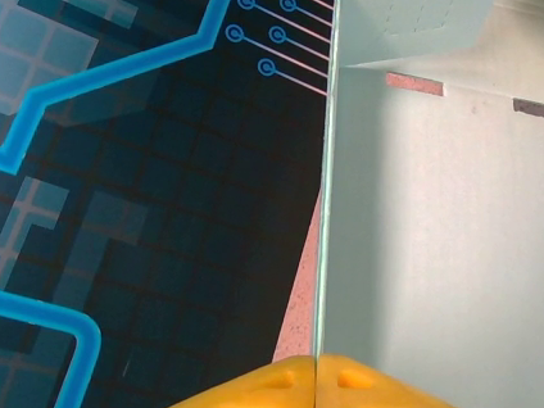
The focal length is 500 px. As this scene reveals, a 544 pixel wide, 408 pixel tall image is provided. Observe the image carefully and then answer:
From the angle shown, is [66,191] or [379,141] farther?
[66,191]

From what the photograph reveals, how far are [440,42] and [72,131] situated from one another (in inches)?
13.07

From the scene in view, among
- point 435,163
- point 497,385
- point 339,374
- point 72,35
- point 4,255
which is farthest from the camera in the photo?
point 72,35

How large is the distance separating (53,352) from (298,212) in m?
0.232

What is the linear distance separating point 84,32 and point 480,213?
381 mm

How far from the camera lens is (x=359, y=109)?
168 millimetres

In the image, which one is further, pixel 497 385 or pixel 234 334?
pixel 234 334

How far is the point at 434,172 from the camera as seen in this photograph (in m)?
0.168

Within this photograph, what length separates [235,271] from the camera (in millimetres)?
445

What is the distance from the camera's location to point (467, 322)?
15.4cm

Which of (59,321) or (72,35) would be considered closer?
(59,321)

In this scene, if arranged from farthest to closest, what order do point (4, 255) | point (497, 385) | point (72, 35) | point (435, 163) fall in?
1. point (72, 35)
2. point (4, 255)
3. point (435, 163)
4. point (497, 385)

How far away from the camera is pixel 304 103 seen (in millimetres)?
487

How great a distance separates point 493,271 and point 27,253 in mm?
353

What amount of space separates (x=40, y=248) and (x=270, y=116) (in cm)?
22.6

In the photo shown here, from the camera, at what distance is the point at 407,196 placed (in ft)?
0.536

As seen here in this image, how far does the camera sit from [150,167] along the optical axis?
0.435 metres

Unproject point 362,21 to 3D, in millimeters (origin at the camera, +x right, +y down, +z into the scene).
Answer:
(30, -60, 161)

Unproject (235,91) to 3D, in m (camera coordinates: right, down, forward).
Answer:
(-0.033, -0.104, 0.467)

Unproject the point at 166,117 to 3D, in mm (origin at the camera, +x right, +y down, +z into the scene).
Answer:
(-92, -76, 444)

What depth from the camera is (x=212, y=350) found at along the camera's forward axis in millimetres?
430

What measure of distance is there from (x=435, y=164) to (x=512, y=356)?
67 mm

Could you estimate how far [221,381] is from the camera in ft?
1.406
